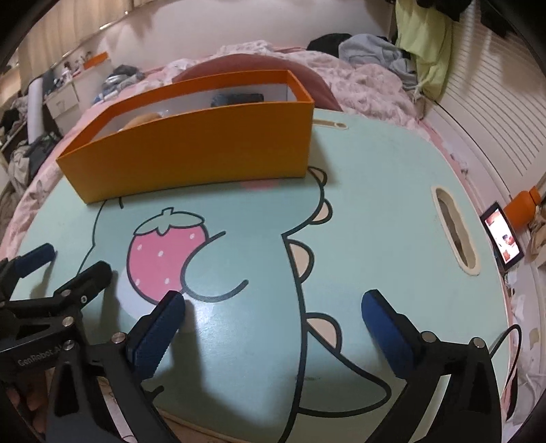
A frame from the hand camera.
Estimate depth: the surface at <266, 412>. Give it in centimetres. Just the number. 7.6
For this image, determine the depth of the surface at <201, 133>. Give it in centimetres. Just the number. 12.6
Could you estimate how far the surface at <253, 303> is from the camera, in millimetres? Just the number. 113
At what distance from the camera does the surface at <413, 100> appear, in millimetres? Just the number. 591
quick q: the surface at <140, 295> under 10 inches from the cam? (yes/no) Yes
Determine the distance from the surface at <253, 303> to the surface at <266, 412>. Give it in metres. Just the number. 0.063
